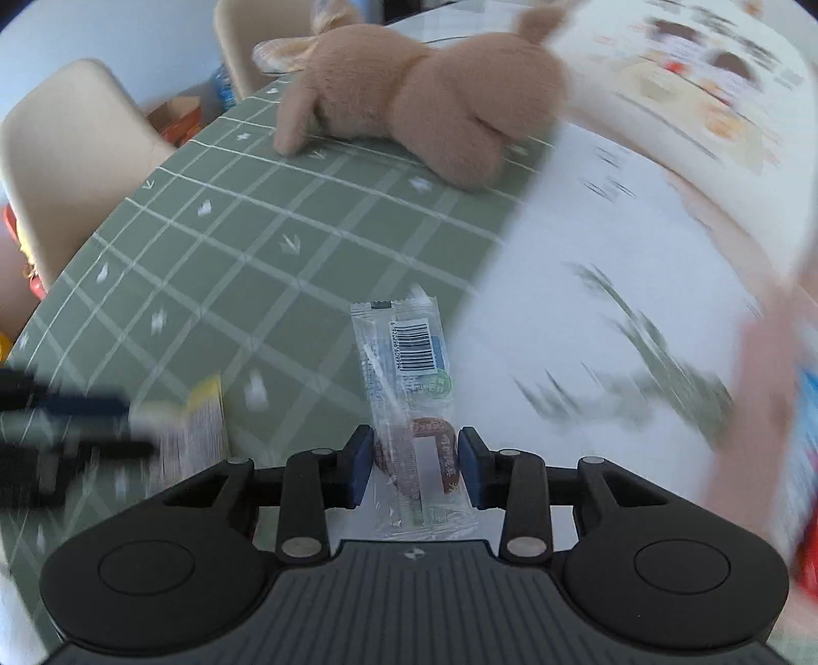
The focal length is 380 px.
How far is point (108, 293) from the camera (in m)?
0.228
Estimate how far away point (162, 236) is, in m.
0.252
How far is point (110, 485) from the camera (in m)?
0.166
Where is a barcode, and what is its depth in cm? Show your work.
Pixel: (413, 352)
Opposite edges: (408, 321), (417, 375)
Size in pixels = √((417 - 408)² + (375 - 321)²) = 55 px
True size ≈ 2.0 cm
Distance = focal length · true size / size in pixels = 380 · 2.0 / 55 = 13.8 cm
